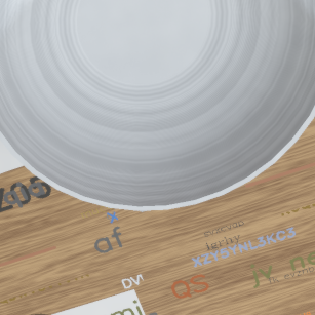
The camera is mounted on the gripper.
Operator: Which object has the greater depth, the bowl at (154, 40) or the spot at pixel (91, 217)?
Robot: spot at pixel (91, 217)
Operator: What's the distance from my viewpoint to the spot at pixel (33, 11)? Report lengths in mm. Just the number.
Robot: 352
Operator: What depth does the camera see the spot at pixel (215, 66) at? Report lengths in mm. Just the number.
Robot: 391
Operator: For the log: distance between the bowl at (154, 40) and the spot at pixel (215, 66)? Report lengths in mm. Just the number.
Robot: 40
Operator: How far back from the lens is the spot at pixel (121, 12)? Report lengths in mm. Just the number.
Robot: 371
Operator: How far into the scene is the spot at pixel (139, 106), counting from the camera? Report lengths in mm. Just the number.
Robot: 397
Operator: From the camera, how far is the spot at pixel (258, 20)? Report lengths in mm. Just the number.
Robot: 371
